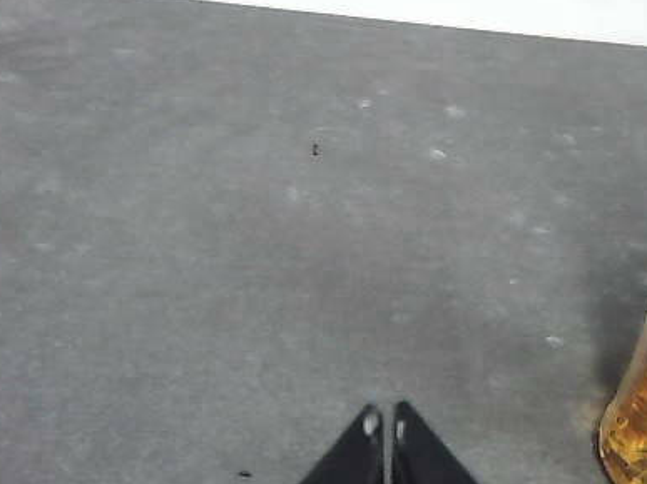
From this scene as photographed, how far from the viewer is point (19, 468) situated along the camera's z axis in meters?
0.259

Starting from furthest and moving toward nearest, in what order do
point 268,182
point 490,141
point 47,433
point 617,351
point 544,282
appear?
1. point 490,141
2. point 268,182
3. point 544,282
4. point 617,351
5. point 47,433

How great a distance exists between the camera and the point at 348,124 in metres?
0.505

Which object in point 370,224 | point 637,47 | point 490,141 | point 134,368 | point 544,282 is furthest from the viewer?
point 637,47

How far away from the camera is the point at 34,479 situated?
25.5 centimetres

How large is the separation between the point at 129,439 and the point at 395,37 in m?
0.482

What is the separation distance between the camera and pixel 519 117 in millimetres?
533

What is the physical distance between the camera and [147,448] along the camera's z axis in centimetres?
26.8

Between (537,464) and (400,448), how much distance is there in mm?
185

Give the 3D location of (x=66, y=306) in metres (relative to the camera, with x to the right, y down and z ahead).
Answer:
(-0.107, 0.027, 0.330)

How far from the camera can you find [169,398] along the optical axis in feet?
0.947

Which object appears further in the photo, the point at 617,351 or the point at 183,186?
the point at 183,186

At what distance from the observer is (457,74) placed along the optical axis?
23.50 inches

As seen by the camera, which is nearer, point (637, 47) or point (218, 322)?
point (218, 322)

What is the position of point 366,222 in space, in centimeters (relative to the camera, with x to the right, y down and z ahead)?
(2.3, -1.0, 40.1)

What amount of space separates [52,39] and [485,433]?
1.537ft

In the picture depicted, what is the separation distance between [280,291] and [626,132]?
1.012 feet

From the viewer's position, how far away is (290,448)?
0.889ft

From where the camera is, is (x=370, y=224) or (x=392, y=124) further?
(x=392, y=124)

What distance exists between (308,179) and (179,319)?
0.139 meters

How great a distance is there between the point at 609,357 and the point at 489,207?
0.422ft

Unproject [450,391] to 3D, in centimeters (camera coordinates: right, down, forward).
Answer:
(5.0, 6.0, 29.8)

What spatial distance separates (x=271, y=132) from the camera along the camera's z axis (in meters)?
0.484
